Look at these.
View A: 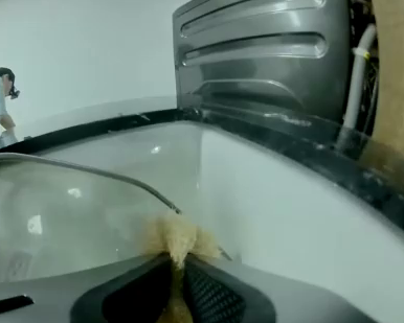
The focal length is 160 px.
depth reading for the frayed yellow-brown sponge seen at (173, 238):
105 mm.
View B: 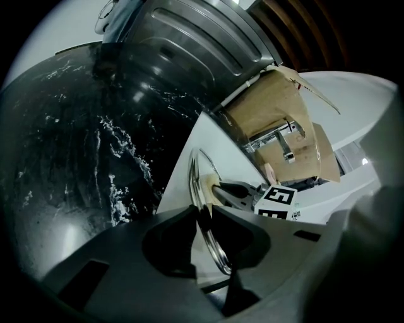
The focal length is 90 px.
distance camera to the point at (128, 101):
78 mm.
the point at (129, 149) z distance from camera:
68 mm.
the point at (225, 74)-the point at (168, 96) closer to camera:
The point at (168, 96).
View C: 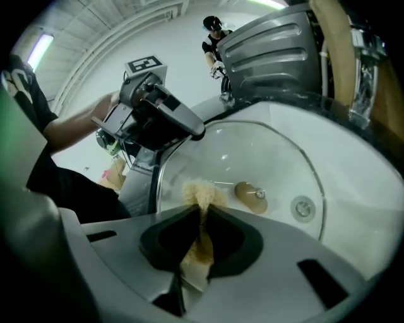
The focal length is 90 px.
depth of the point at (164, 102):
111 mm.
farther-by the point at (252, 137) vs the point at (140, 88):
129 mm.
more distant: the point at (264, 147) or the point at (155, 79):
The point at (264, 147).
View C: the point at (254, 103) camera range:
208 mm.
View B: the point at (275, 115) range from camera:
257 mm.
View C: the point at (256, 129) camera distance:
229 mm.
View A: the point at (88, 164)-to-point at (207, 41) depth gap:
263 mm.
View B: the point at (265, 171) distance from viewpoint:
369 mm.
